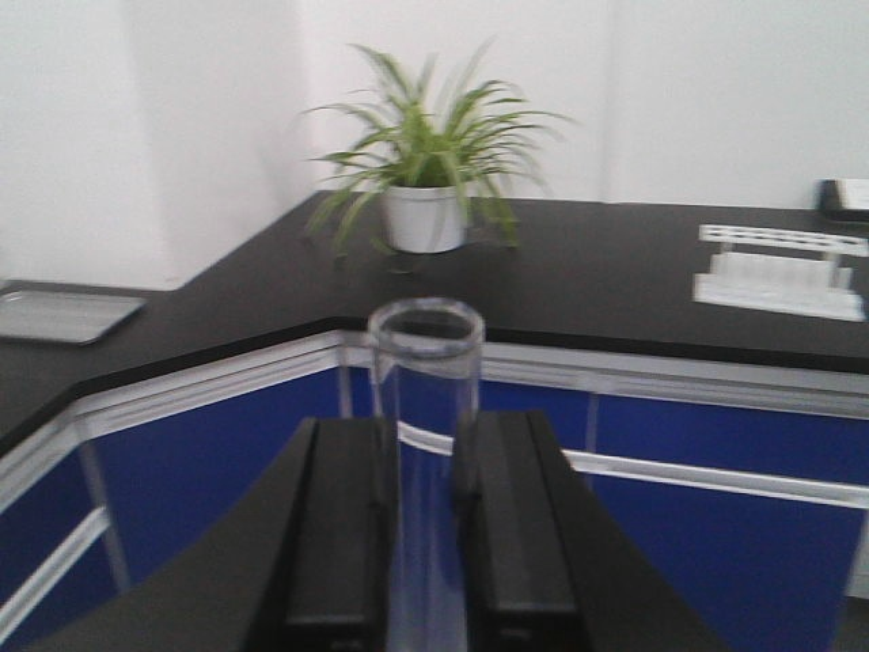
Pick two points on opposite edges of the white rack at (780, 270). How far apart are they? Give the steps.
Physical size ≈ 20.8 cm
Edges: (711, 263), (850, 278)
Size in the image = √((850 - 711)² + (278 - 263)²) = 140 px
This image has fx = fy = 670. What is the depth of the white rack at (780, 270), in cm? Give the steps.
Distance from the camera = focal length × physical size / size in the image = 670 × 20.8 / 140 = 99.5 cm
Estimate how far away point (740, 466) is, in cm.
98.4
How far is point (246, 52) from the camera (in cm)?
127.7
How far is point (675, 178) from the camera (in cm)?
152.8
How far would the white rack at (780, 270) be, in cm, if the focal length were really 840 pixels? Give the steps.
Distance from the camera = focal length × physical size / size in the image = 840 × 20.8 / 140 = 124.8 cm
